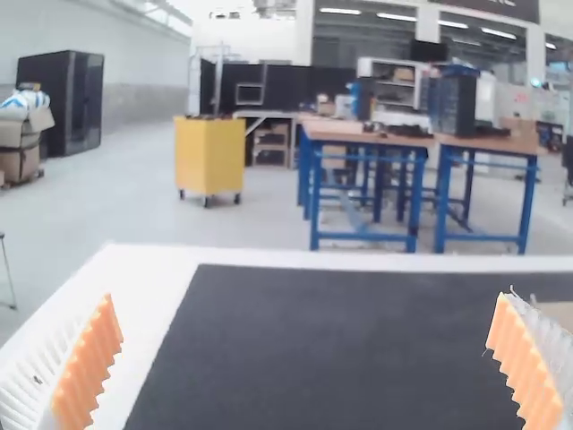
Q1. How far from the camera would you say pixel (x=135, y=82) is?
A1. 8713 mm.

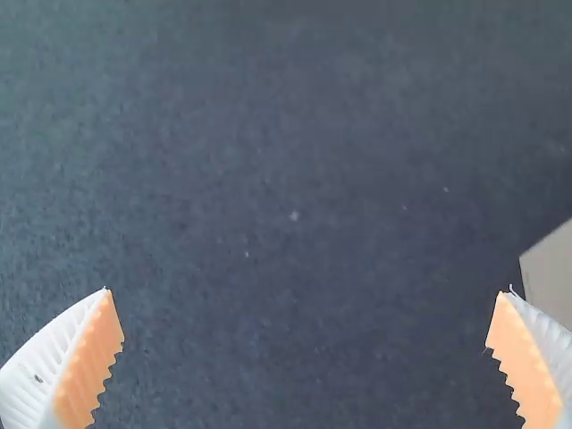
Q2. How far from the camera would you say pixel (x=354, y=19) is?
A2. 334 mm.

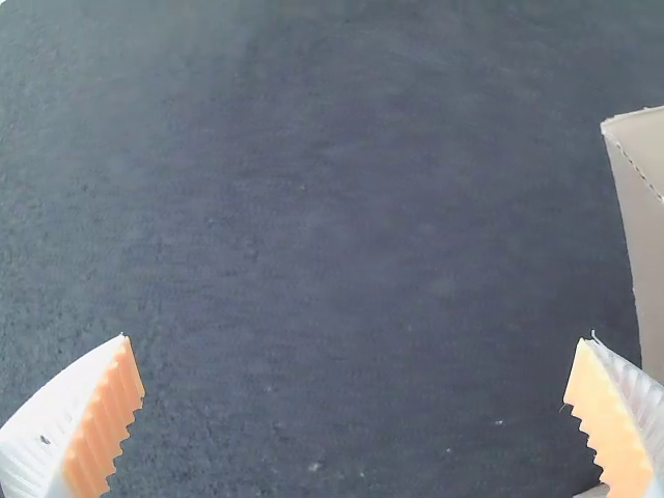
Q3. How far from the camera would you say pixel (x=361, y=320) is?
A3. 301 mm.

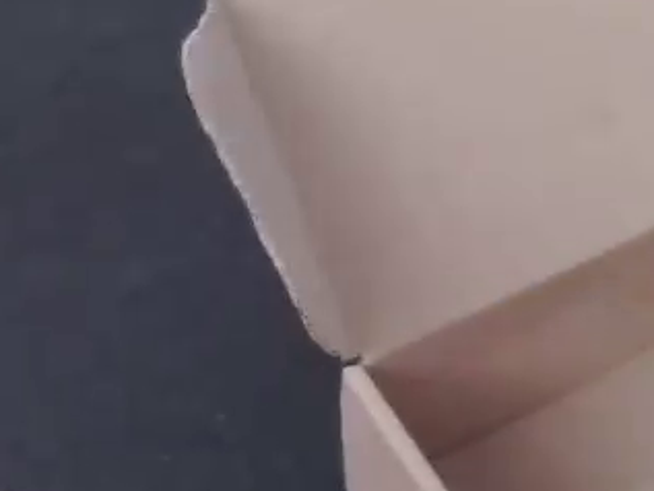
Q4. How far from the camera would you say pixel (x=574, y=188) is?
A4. 371 mm.

